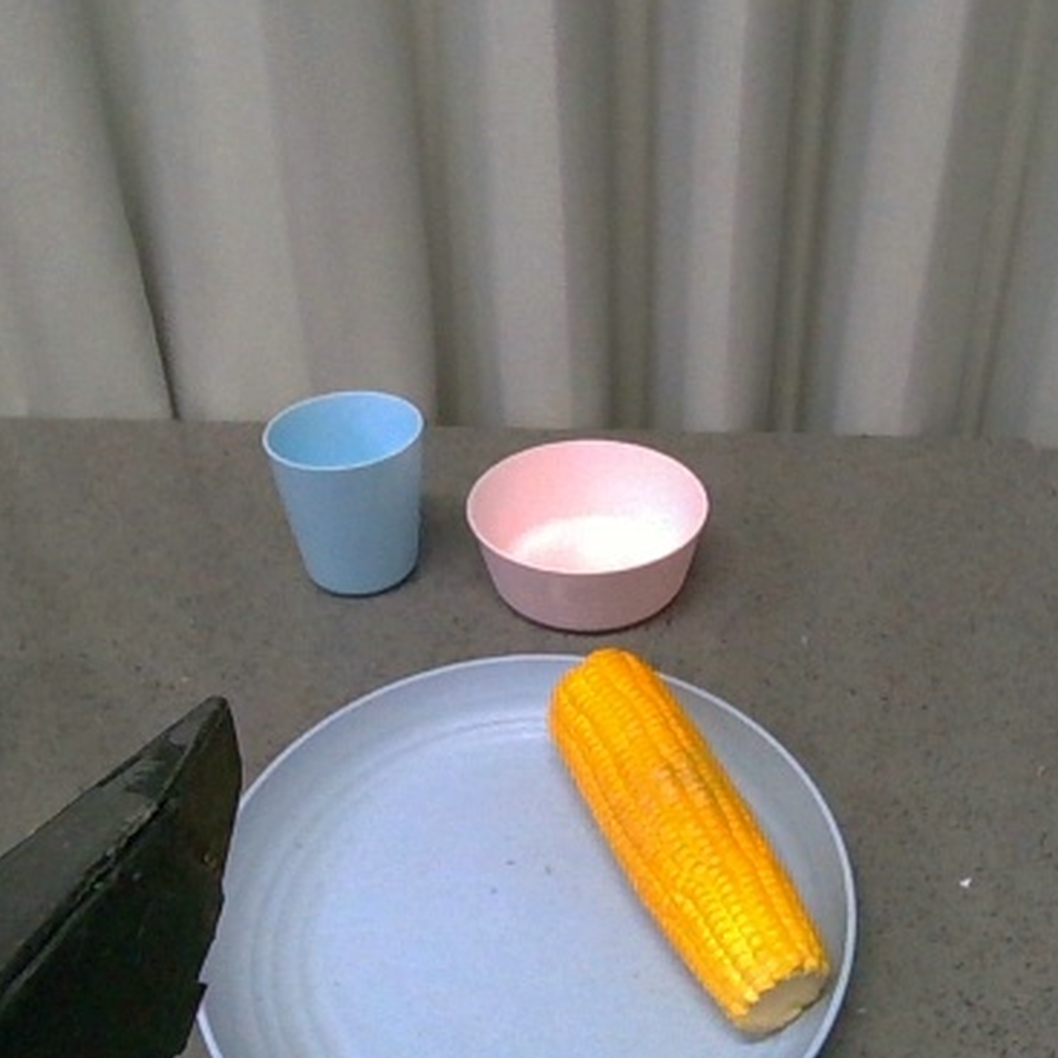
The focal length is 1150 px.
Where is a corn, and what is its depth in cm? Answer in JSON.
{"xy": [696, 857], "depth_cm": 37.8}
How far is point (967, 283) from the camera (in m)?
0.697
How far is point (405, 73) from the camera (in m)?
0.646
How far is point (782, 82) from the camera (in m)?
0.643
